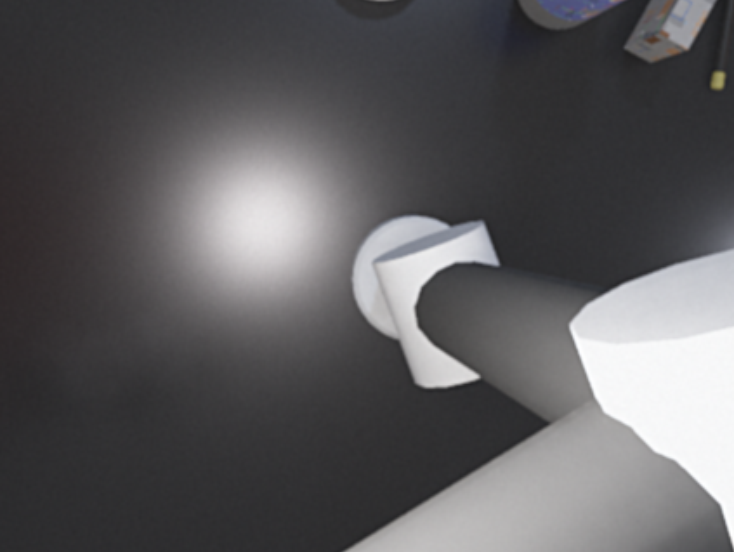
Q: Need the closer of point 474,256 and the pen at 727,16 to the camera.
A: Point 474,256.
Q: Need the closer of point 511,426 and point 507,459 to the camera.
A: Point 507,459.
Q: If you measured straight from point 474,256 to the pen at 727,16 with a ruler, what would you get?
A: 15.2 in.
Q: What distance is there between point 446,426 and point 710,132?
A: 13.8 in.
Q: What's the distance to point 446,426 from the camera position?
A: 30.8 in.
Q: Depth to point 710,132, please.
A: 30.7 in.
